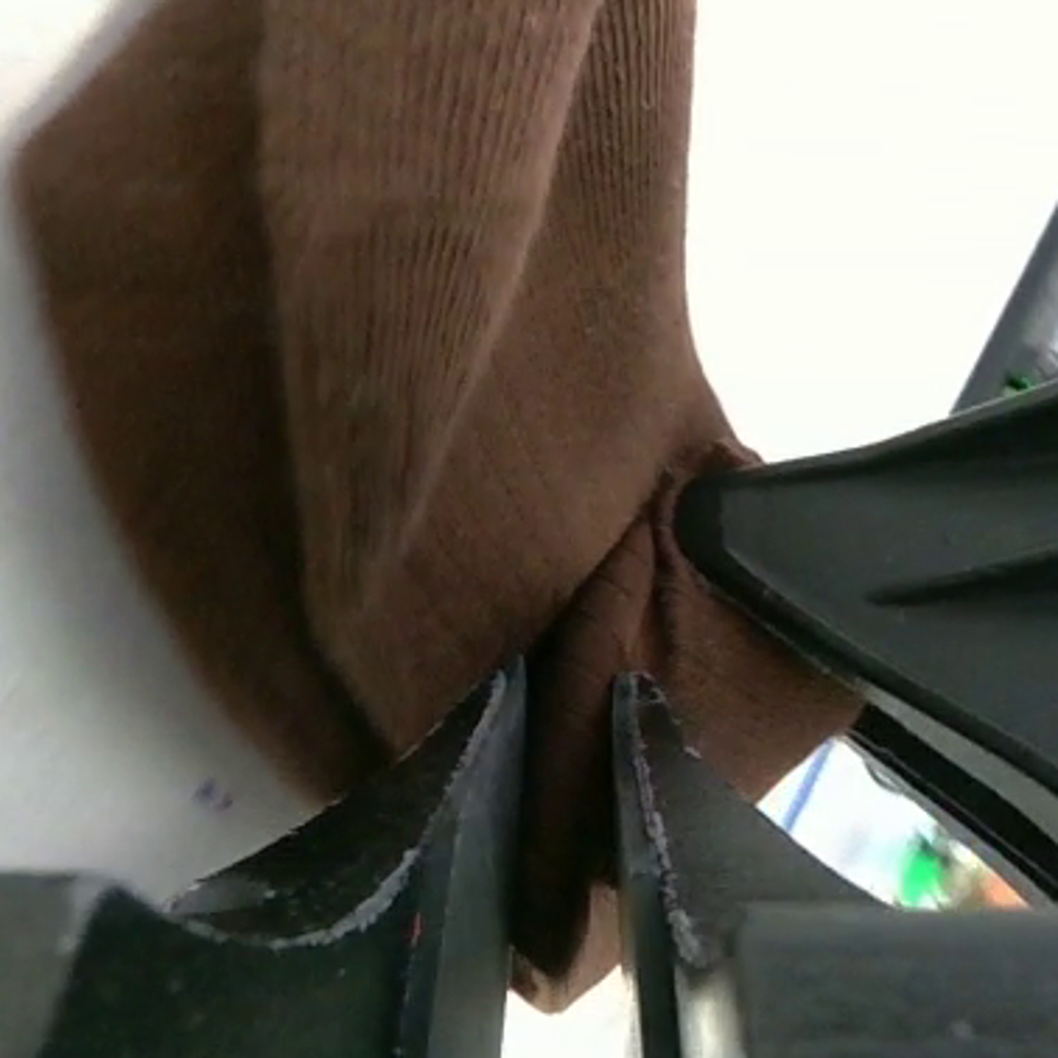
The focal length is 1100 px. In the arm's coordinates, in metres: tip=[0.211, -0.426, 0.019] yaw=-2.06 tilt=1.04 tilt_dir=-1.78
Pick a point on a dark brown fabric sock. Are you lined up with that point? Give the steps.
Dark brown fabric sock: pixel (354, 216)
Going straight down, the gripper lands at: (500, 662)
Error right in the picture ≈ -0.025 m
Error up in the picture ≈ 0.073 m
Picture right, in the arm's axes = (cos(yaw), sin(yaw)) = (cos(-2.06), sin(-2.06)) = (-0.470, -0.883)
Picture up, in the arm's axes = (-sin(yaw), cos(yaw)) = (0.883, -0.470)
Move = error right × picture right + error up × picture up = -0.025 × (-0.470, -0.883) + 0.073 × (0.883, -0.470) = (0.076, -0.012) m
Goal = tip + move = (0.211, -0.426) + (0.076, -0.012) = (0.287, -0.438) m
Distance to move = √(0.076² + (-0.012)²) = 0.077 m
Lined up (within 0.02 m)? 0.077 ≥ 0.02, so no
